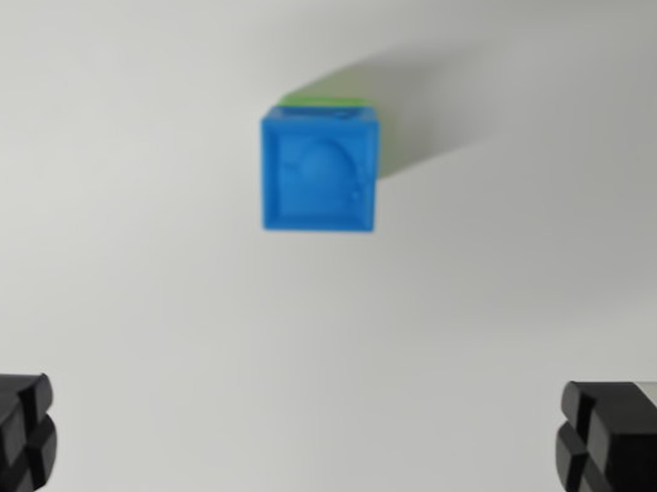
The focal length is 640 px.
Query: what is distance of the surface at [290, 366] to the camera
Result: About 17 in from the camera.
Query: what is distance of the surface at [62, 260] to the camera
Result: About 16 in from the camera.
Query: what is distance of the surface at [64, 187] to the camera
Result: About 16 in from the camera.
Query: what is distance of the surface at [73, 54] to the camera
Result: About 15 in from the camera.
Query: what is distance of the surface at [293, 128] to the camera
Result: About 11 in from the camera.
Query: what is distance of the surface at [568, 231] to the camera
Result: About 16 in from the camera.
